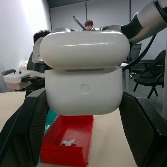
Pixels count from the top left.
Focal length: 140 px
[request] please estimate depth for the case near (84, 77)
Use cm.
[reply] Its depth is about 8.2 cm.
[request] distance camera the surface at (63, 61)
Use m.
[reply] Looks like 0.075 m.
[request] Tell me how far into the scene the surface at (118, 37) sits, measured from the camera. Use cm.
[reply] Roughly 7.6 cm.
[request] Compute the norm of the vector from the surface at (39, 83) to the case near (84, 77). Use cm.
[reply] They're about 20.1 cm apart.
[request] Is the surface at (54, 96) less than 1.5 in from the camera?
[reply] No
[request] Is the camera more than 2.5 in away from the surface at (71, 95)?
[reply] Yes
